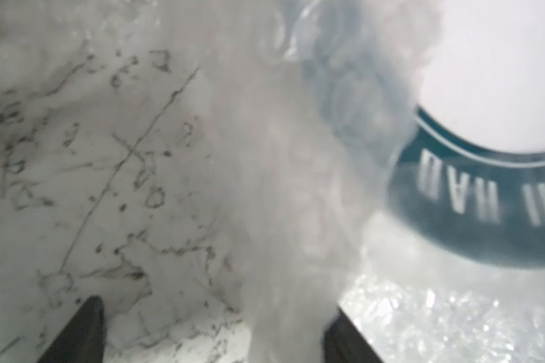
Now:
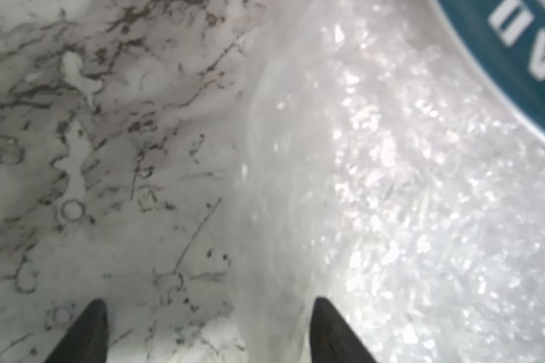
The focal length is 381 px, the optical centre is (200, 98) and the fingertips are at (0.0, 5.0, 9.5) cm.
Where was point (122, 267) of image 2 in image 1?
[1, 271]
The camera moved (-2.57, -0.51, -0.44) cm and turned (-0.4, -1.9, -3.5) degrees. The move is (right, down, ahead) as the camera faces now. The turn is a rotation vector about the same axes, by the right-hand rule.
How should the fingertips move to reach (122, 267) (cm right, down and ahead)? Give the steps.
Match in image 1: (1, 271)
Lens distortion: small
With the camera's turn undone = (1, 271) rotated by (0.4, 1.9, 3.5) degrees = (8, 253)
Parallax in x = 8 - 122 = -114 px
Pixels from centre = 8 - 200 = -192 px
Depth = (focal length · move right - pixels from centre · move ahead) / parallax = (381 · (-2.57) - (-192) · (-0.44)) / (-114) = (-979.17 - 84.48) / (-114) = -1063.65 / (-114) = 9.3 cm
Right of the camera ≈ -1.9 cm
Down from the camera ≈ 3.9 cm
From the fingertips = (right, down, depth) - fingertips = (-1.9, 3.9, 9.3) - (0.0, 5.0, 9.5) = (-1.9, -1.1, -0.2) cm
Between the fingers? maybe
